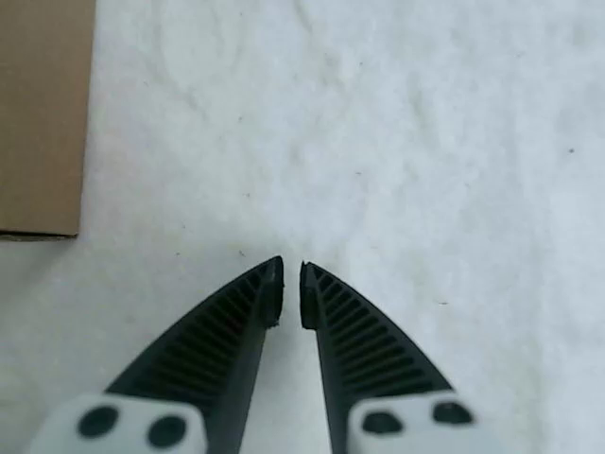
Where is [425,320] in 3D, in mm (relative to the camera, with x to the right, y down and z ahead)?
(47, 38, 174)

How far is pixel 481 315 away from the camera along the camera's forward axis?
0.574 feet

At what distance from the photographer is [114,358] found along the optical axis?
0.553 ft

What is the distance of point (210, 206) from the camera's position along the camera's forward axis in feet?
0.576

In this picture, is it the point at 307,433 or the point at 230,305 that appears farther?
the point at 307,433

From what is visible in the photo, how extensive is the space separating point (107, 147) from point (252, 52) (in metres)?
0.072

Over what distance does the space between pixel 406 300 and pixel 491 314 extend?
3.5 centimetres

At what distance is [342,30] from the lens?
0.599 feet

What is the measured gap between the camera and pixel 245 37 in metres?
0.181

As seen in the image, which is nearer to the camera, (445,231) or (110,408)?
(110,408)

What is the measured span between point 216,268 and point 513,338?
12.4 centimetres

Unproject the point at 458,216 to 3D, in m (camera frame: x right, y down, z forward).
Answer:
(0.062, -0.005, 0.178)

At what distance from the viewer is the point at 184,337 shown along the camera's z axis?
0.325 ft

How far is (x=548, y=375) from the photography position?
173 millimetres

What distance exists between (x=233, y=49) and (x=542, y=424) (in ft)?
0.653

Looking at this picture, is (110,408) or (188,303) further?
(188,303)

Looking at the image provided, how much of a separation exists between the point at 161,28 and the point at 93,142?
2.20 inches

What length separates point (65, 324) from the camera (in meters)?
0.171

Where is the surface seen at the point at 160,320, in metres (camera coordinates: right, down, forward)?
(-0.061, 0.037, 0.171)

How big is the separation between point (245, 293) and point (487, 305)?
10.6 cm

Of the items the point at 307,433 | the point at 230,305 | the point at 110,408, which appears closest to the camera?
the point at 110,408

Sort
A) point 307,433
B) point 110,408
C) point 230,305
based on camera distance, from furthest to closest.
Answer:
point 307,433
point 230,305
point 110,408

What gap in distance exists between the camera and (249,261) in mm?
173
